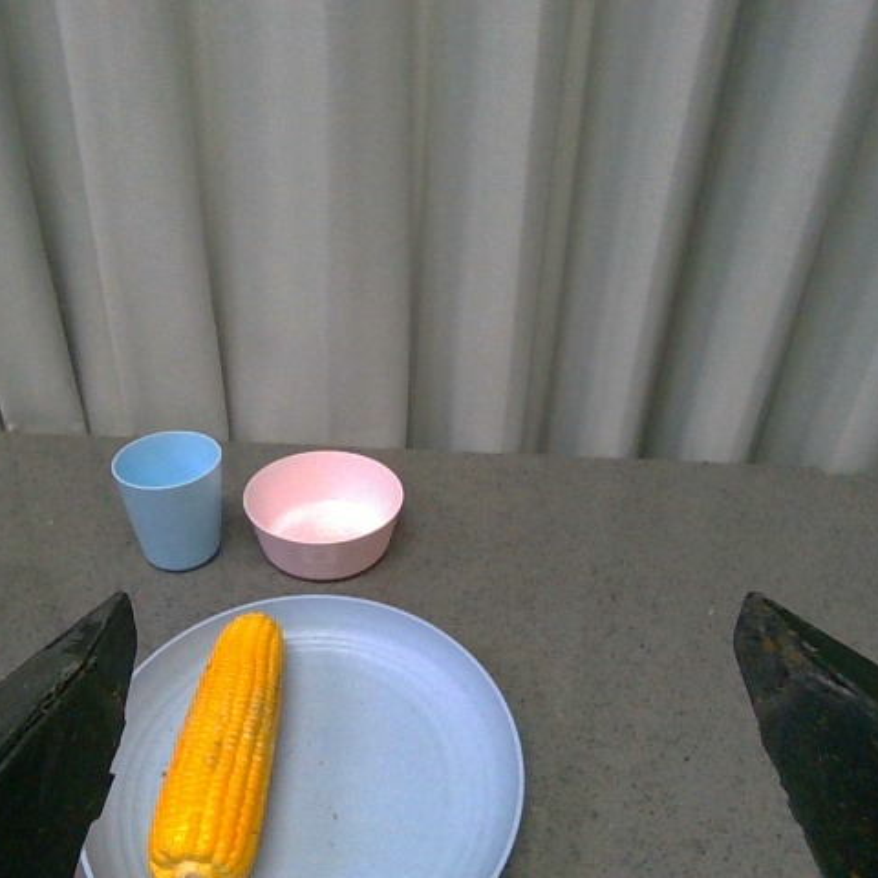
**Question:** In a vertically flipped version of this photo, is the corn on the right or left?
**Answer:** left

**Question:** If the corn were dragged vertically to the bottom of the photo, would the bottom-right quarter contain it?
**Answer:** no

